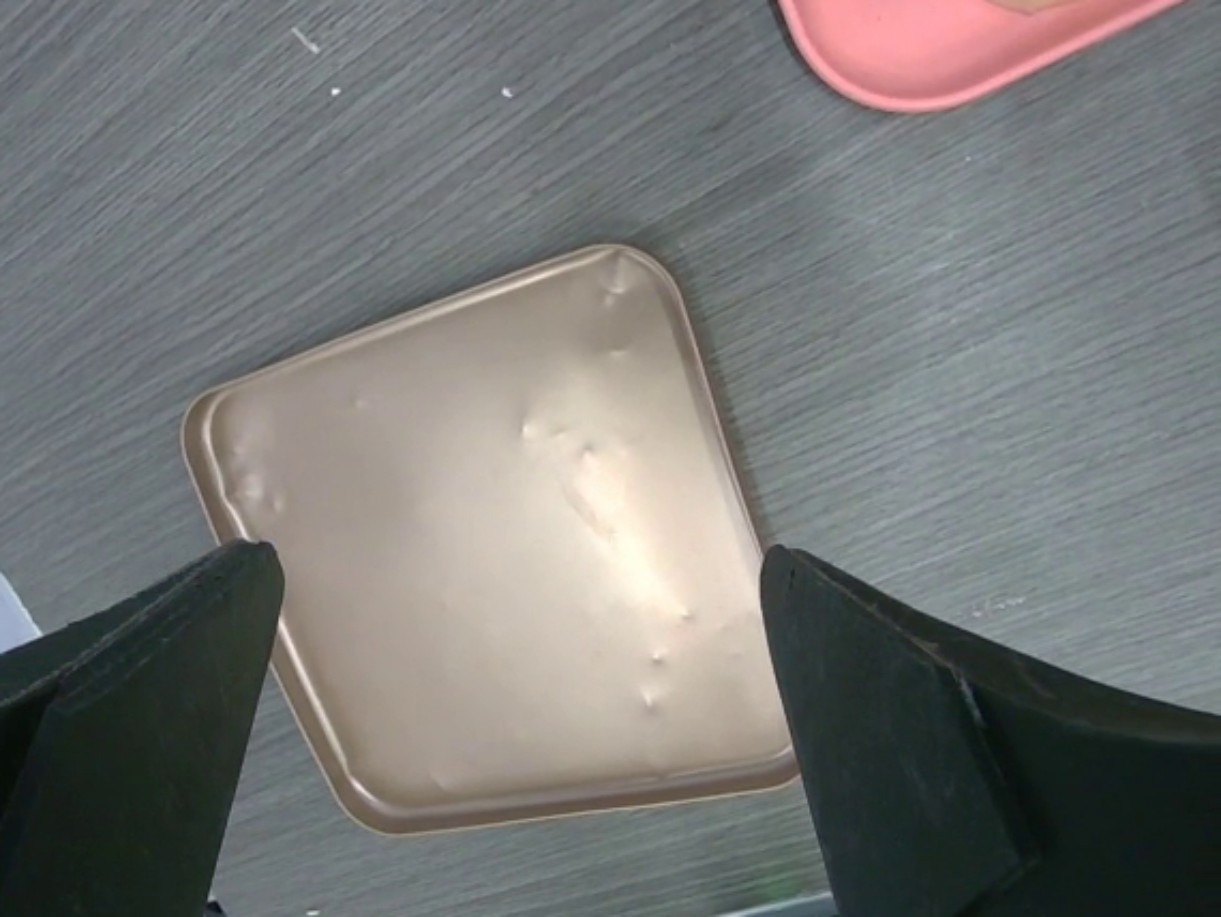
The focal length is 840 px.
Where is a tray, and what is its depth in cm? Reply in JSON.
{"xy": [489, 487], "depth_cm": 28.3}
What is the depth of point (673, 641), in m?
0.281
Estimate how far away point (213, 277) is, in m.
0.290
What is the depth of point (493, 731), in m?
0.312
